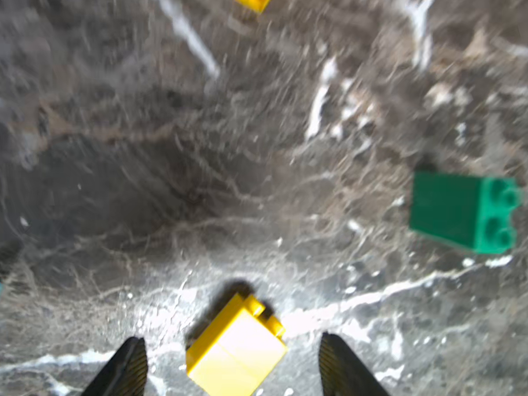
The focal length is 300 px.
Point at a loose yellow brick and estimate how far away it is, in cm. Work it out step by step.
Position in the image: (236, 358)
Opposite edges: (208, 325), (267, 376)
Span in pixels = √((267 − 208)² + (376 − 325)²) = 78 px
Actual span ≈ 3.6 cm
Distance = focal length × actual span ÷ span in pixels = 300 × 3.6 ÷ 78 = 13.8 cm
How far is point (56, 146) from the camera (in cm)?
13.3
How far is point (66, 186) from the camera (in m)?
0.135
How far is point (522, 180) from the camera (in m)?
0.178
